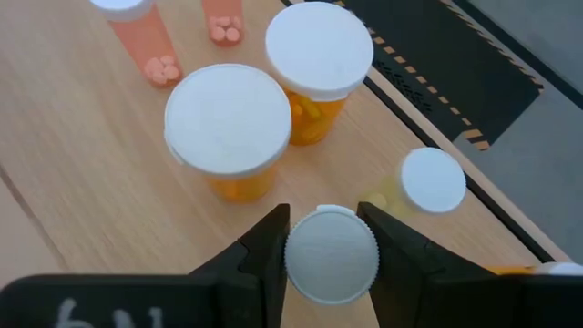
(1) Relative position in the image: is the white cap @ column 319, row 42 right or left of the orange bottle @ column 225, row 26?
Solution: Right.
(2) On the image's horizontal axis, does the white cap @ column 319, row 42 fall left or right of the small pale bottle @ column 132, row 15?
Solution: Right.
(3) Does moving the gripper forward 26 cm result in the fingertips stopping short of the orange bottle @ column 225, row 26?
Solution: No.
